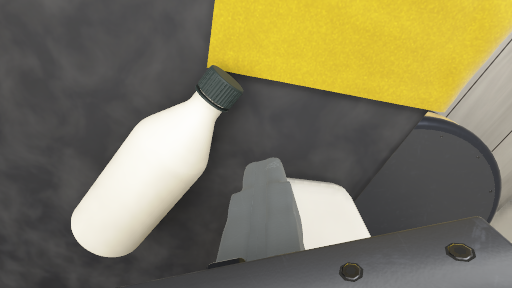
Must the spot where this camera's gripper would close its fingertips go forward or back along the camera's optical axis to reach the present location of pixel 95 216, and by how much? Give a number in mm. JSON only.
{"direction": "forward", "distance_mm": 70}

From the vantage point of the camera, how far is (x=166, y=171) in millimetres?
207

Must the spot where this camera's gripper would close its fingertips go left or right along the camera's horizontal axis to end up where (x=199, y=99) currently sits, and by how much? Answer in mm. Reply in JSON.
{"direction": "left", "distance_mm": 49}

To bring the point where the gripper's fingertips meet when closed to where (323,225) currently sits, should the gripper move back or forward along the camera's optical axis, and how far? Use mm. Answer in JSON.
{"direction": "forward", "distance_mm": 44}

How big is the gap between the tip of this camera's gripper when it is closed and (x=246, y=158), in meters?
0.116

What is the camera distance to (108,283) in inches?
13.53

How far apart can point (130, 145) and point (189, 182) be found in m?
0.054

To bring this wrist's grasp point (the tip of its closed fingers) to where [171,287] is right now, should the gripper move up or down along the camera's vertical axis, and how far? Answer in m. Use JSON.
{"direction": "down", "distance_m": 0.017}

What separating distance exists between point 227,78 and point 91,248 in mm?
185

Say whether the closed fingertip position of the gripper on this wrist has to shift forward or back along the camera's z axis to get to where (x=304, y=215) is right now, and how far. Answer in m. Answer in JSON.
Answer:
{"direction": "forward", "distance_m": 0.052}

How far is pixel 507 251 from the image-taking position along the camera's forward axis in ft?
0.164

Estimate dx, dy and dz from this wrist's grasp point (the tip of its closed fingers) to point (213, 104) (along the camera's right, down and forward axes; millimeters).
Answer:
(-38, -47, 51)

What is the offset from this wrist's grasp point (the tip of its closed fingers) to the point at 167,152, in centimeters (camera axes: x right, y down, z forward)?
(-7.2, -1.1, 5.0)

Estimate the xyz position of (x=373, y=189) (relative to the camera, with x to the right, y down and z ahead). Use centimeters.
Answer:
(35.4, 13.7, 82.6)

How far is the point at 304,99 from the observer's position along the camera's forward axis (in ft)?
0.807

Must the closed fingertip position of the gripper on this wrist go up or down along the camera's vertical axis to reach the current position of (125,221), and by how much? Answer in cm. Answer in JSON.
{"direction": "down", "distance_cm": 4.6}

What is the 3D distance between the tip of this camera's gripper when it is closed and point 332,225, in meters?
0.079

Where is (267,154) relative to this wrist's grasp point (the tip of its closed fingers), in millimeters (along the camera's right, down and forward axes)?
(5, -7, 113)

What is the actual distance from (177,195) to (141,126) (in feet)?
0.209

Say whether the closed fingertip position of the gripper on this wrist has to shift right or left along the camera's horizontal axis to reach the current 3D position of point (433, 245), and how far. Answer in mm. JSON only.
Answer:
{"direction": "right", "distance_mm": 30}
